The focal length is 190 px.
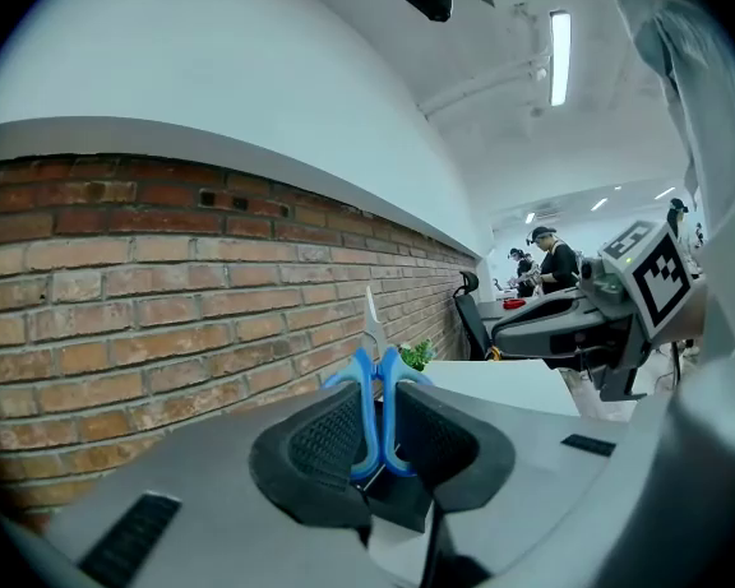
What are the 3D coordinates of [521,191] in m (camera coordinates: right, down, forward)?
(2.341, -1.560, 2.237)

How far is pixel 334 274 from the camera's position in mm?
604

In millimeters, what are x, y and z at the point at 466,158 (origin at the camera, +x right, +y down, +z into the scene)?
(1601, -2212, 2524)

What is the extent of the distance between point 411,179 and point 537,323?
93.4cm

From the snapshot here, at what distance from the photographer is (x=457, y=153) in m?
2.54

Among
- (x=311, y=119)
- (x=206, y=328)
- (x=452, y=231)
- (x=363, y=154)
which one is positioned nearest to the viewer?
(x=206, y=328)

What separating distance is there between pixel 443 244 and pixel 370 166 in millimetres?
1193

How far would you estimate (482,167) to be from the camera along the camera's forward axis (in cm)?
245.3

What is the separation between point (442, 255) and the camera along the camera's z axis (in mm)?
1502

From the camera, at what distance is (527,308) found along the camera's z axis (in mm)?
175

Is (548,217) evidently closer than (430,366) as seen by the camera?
No

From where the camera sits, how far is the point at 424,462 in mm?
77

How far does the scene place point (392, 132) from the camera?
0.79 m

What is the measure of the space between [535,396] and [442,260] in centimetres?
121.2

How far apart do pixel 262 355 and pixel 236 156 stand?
0.43 m

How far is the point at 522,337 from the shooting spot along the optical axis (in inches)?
5.78

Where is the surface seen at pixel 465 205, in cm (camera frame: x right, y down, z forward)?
(122.8, -111.4, 213.4)

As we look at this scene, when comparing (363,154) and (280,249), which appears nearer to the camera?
(280,249)

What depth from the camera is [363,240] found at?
0.74 meters

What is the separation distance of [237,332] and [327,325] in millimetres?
246

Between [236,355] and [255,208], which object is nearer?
[236,355]

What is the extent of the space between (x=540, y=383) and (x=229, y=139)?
1.03 m

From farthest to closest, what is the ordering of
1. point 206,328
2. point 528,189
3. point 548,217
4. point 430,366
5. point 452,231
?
point 548,217, point 528,189, point 452,231, point 430,366, point 206,328
